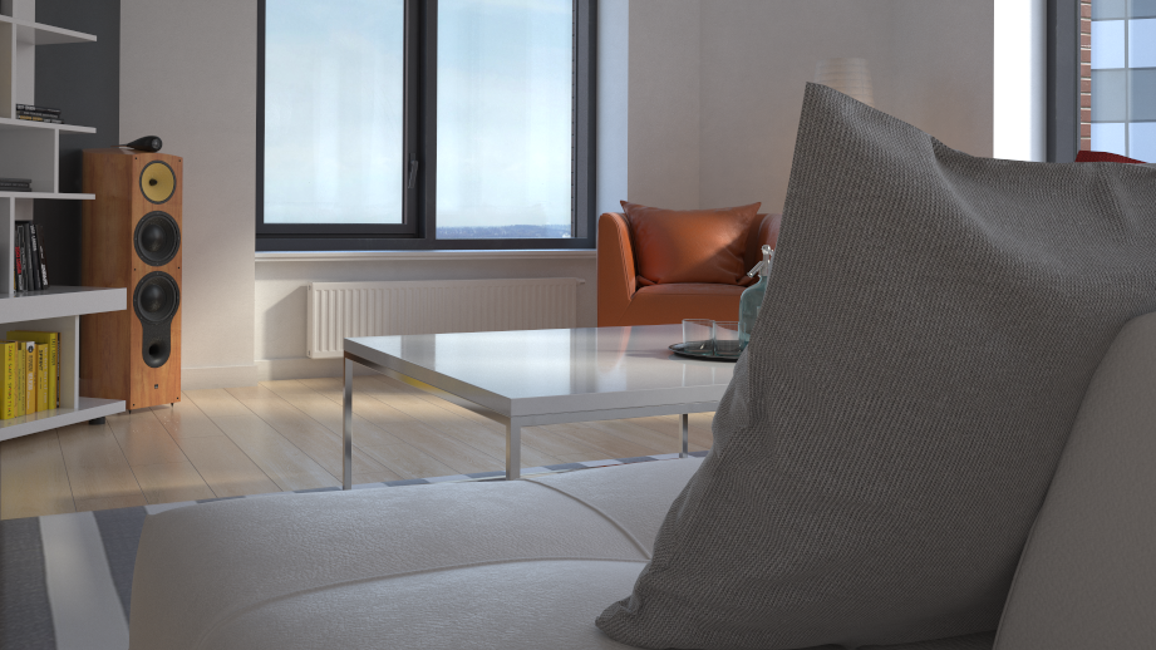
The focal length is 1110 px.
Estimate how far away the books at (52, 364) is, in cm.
400.0
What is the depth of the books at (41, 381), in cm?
397.1
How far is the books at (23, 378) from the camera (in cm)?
387.0
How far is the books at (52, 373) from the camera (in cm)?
402.8
